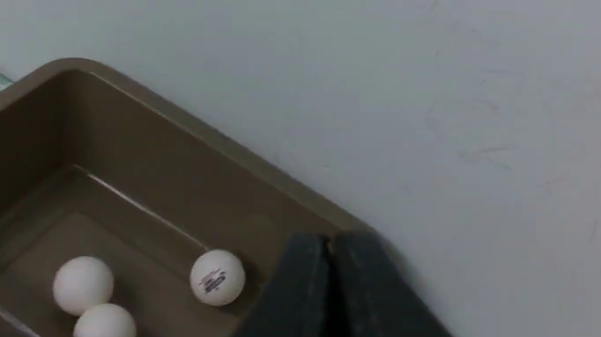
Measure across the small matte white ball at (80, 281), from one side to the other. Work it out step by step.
Physical span ≈ 3.5 cm
Opposite edges: (69, 260), (93, 305)
Span in the image = sqrt((93 - 69)^2 + (305 - 260)^2) = 51 px
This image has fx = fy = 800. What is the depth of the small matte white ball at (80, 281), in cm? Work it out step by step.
Distance from the camera = focal length * physical span / span in the image = 800 * 3.5 / 51 = 54.9 cm
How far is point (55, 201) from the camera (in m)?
0.64
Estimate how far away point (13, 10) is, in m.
0.67
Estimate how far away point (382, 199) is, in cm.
57.0
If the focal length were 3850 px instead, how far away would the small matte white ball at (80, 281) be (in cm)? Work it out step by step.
Distance from the camera = focal length * physical span / span in the image = 3850 * 3.5 / 51 = 264.2 cm
